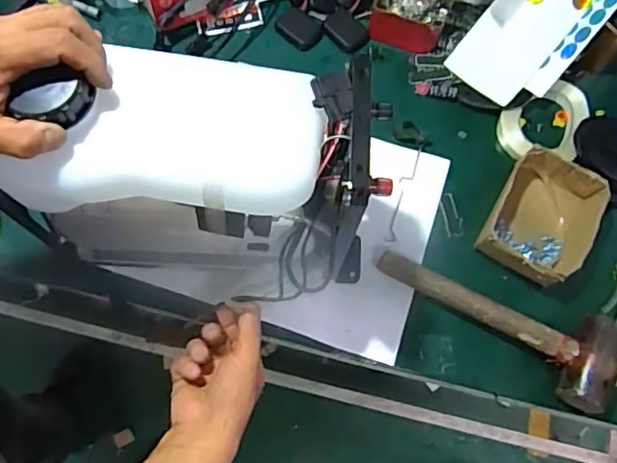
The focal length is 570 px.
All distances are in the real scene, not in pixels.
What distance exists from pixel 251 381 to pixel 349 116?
255 mm

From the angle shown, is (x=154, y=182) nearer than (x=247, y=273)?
Yes

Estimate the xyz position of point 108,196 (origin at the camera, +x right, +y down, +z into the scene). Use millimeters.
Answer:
(-160, -28, 449)

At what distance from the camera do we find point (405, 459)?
1.302 metres

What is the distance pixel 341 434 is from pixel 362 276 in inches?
29.35

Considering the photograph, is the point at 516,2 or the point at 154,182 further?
the point at 516,2

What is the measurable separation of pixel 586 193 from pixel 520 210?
0.080 m

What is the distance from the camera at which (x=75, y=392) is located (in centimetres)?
127.1

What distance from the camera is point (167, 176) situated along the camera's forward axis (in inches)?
17.09

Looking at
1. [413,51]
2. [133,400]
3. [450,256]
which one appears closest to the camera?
[450,256]

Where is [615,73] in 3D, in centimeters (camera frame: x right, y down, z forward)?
(42.2, -21.7, 79.7)

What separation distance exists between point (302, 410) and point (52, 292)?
650mm

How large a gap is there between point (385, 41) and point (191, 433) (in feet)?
1.847

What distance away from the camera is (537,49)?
2.437 ft

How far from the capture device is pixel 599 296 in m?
0.680

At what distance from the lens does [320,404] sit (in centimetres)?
129.3

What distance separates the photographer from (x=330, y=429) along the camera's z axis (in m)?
1.295

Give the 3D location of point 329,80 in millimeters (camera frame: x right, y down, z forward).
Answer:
(16, -118, 446)

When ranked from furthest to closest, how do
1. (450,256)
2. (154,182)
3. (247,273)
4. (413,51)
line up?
(413,51) → (450,256) → (247,273) → (154,182)

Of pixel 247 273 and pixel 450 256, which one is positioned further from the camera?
pixel 450 256

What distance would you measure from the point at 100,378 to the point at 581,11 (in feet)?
3.857

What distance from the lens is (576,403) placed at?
24.00 inches

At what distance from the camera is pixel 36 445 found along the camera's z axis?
1.030m
